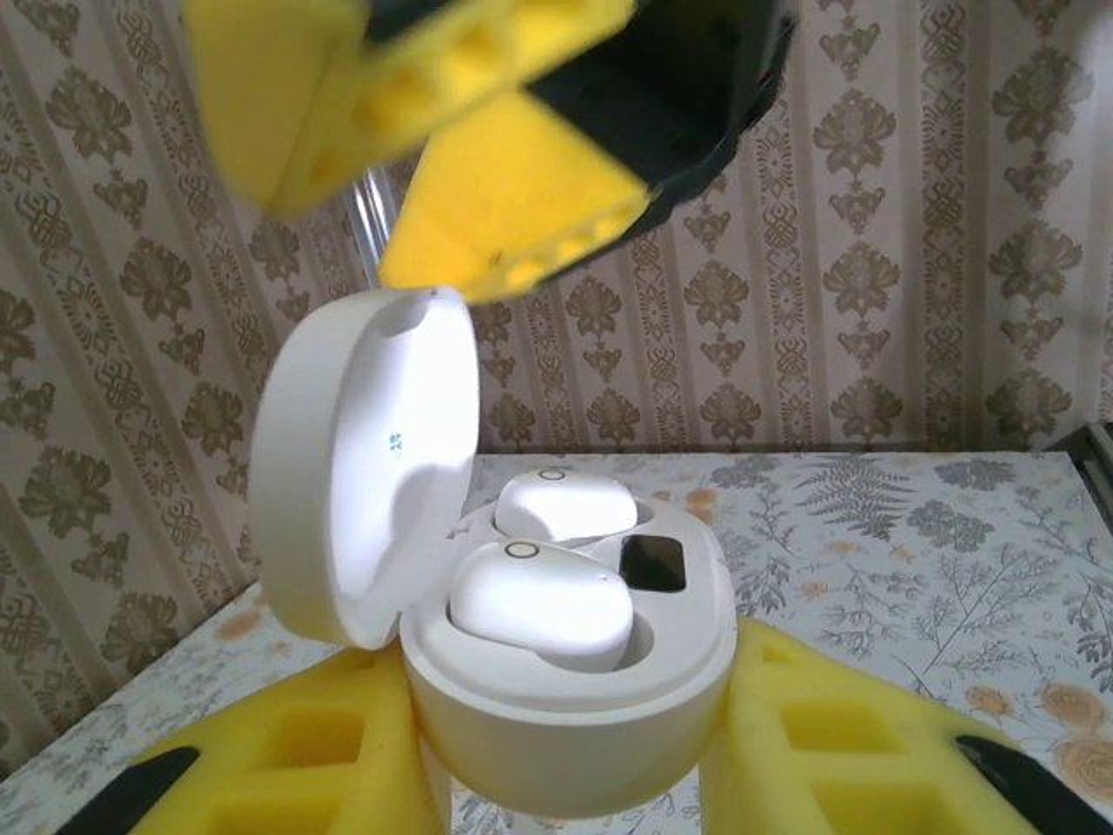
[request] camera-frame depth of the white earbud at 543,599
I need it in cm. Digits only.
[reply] 7.1
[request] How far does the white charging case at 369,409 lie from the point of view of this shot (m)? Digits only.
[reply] 0.085
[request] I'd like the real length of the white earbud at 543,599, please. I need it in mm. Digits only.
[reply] 20
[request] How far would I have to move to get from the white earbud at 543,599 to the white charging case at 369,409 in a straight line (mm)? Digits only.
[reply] 33
